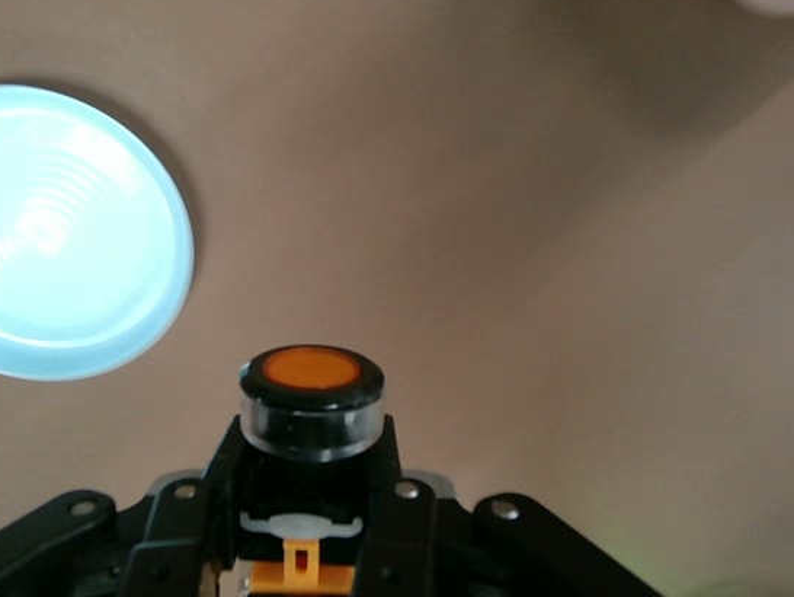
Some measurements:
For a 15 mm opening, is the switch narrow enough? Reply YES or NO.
NO
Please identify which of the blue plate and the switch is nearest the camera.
switch
